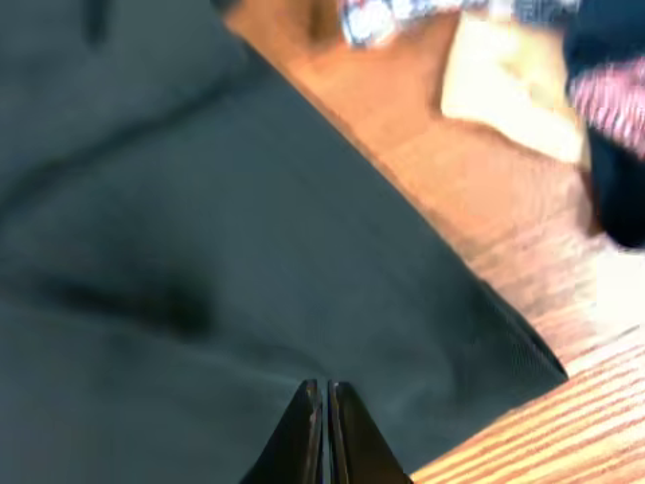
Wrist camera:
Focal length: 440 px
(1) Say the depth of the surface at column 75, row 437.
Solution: 6.7 inches
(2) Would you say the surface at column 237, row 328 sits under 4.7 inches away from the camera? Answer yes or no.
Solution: No
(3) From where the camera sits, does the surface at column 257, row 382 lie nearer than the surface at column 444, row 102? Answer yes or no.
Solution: No
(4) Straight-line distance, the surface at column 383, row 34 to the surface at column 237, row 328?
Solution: 4.1 inches
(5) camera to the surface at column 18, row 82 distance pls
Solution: 5.8 inches
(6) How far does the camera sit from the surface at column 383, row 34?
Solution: 4.5 inches
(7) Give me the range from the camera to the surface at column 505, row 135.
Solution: 5.2 inches
